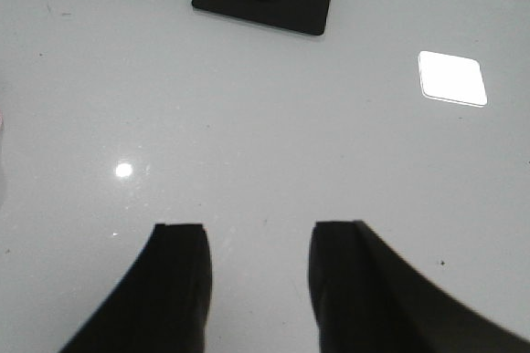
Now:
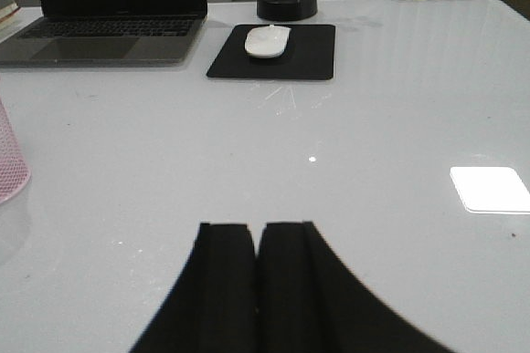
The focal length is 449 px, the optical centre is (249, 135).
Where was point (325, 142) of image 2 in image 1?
[302, 124]
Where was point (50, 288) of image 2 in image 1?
[29, 265]
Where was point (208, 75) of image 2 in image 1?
[194, 4]
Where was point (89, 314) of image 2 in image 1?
[66, 298]
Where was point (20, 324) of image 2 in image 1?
[3, 301]
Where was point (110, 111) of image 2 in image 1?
[85, 41]
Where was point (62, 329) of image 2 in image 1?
[42, 311]
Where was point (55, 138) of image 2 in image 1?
[26, 71]
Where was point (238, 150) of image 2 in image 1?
[217, 119]
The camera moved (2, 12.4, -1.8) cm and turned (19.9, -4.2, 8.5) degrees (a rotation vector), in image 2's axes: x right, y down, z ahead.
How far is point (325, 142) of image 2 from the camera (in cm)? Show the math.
Match in image 1: (302, 124)
Lens distortion: small
Without the rotation = (302, 124) rotated by (-19.9, 4.2, -8.5) degrees = (349, 274)
Disparity in y = 274 − 142 = 132 px
Pixels from centre = 274 − 135 = 139 px
Depth = (focal length × move down − pixels from centre × move ahead) / disparity = (449 × 12.4 − 139 × (-1.8)) / 132 = (5567.6 − (-250.2)) / 132 = 5817.8 / 132 = 44.1 cm
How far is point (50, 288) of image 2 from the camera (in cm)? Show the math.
Match in image 1: (29, 265)
Lens distortion: small
Without the rotation = (29, 265) rotated by (-19.9, 4.2, -8.5) degrees = (67, 490)
Disparity in y = 490 − 288 = 202 px
Pixels from centre = 490 − 135 = 355 px
Depth = (focal length × move down − pixels from centre × move ahead) / disparity = (449 × 12.4 − 355 × (-1.8)) / 202 = (5567.6 − (-639)) / 202 = 6206.6 / 202 = 30.7 cm
